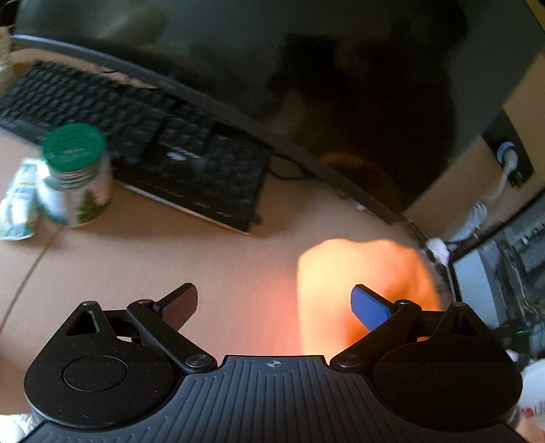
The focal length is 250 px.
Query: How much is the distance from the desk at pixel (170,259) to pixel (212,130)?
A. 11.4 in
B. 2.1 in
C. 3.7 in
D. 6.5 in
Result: D. 6.5 in
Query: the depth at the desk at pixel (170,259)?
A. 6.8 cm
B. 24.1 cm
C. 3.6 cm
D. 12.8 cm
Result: B. 24.1 cm
